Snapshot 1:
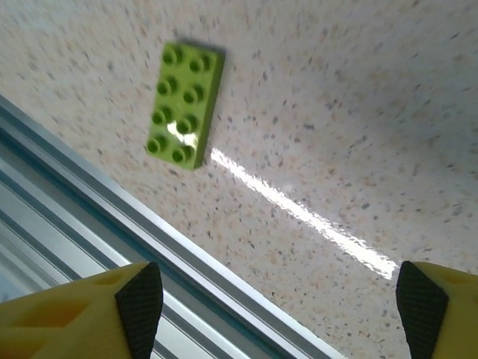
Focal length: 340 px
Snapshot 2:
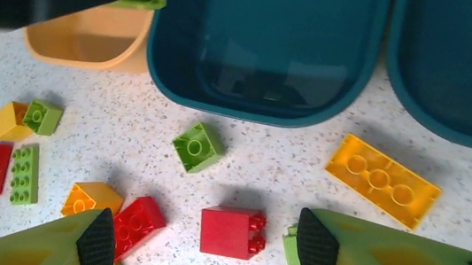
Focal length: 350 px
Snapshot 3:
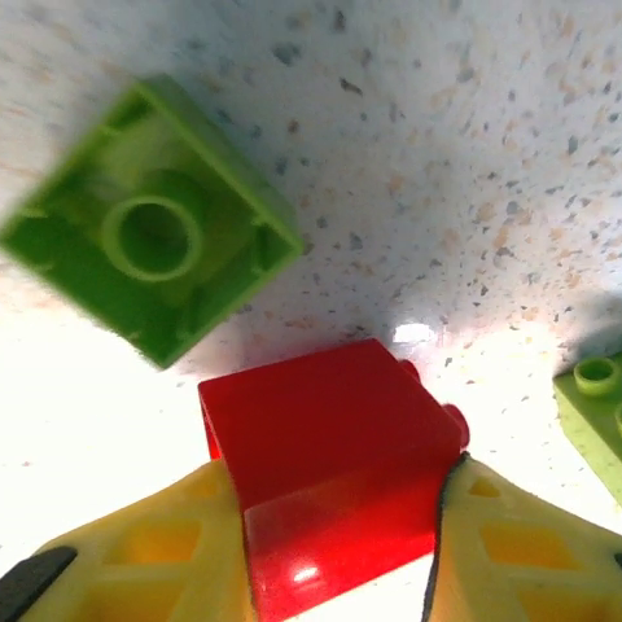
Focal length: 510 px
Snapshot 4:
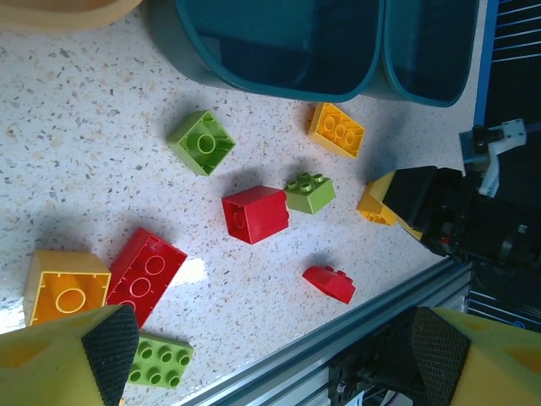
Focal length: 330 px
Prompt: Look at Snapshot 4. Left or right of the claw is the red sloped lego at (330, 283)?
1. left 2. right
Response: 2

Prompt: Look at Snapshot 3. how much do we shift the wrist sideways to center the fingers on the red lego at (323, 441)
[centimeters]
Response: 0.3 centimetres to the left

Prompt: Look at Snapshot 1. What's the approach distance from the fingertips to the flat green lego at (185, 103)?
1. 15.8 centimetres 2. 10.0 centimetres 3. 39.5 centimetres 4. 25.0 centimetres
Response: 2

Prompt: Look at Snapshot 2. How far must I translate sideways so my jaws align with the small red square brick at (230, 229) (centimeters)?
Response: 2.0 centimetres to the right

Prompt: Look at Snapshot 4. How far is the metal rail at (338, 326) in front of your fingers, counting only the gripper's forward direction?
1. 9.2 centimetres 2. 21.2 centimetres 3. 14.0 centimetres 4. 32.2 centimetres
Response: 2

